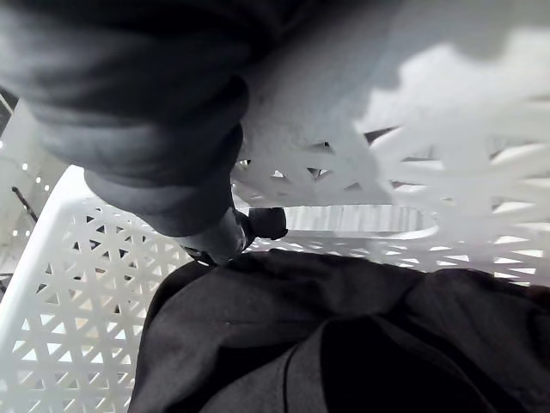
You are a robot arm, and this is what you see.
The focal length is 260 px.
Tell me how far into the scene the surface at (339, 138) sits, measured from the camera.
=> 64 millimetres
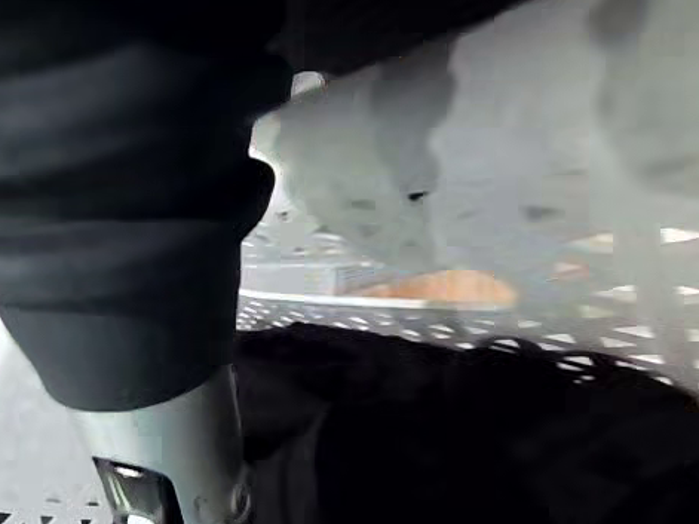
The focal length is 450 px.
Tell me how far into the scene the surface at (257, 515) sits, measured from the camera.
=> 103 millimetres
